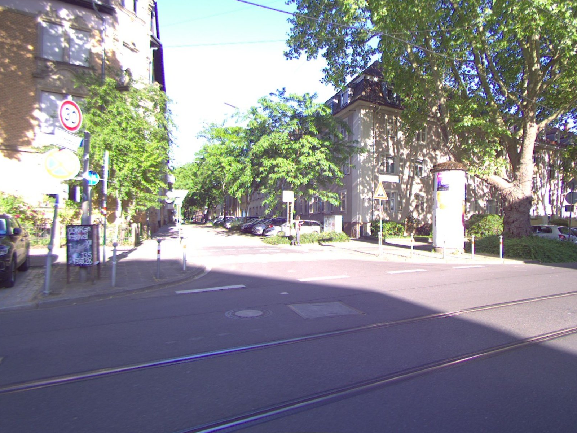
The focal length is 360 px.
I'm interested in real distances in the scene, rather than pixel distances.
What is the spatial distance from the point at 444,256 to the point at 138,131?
1478 centimetres

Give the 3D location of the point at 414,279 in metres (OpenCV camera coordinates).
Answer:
(3.23, 1.54, 8.89)

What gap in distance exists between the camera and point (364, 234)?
2603cm

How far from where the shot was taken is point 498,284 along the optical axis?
823cm

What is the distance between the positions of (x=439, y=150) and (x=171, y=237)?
23785mm

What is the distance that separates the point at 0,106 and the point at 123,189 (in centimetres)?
664

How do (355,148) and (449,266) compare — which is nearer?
(449,266)

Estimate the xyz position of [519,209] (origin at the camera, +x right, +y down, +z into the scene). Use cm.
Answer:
(1166, -32, 1721)

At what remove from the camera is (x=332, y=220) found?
24.4 m

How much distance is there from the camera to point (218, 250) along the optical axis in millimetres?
14544

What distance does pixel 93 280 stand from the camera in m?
8.26

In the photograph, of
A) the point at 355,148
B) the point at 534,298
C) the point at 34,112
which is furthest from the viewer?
the point at 355,148

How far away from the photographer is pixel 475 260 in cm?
1338

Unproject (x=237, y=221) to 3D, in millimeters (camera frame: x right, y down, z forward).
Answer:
(-5553, 541, 39815)

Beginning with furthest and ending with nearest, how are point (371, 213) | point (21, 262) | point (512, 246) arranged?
point (371, 213)
point (512, 246)
point (21, 262)

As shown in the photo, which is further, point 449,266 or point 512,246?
point 512,246

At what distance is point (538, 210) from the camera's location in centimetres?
3931

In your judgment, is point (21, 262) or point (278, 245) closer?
point (21, 262)

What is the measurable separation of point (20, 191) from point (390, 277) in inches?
651

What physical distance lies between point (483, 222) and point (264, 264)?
26.0 m

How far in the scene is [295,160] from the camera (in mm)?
23949

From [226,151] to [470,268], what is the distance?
31608 millimetres

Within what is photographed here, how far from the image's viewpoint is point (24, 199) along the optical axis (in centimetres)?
1734
